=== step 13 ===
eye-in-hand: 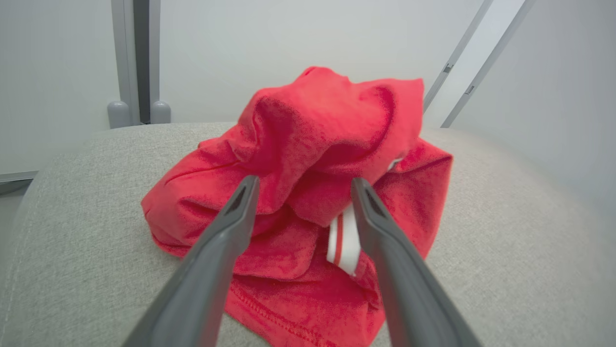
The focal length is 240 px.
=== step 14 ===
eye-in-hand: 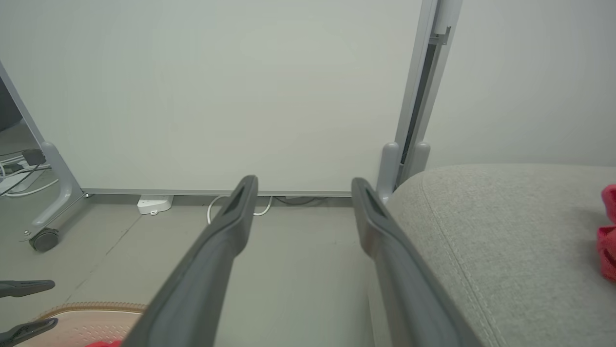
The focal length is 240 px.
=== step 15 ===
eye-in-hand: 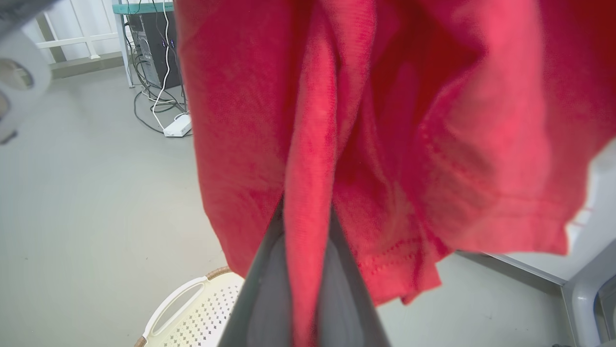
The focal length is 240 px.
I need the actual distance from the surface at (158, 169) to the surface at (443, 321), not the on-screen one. 1.023 meters
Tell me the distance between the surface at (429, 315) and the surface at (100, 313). 0.728 meters
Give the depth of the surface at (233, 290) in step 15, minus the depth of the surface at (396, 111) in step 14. -0.108 meters
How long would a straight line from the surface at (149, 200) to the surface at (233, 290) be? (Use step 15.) 0.514 meters
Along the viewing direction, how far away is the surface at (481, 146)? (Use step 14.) 0.616 meters
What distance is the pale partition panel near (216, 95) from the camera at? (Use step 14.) 0.554 meters
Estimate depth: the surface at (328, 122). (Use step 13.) 0.091 meters
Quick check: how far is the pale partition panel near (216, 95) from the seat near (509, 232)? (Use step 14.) 0.577 meters
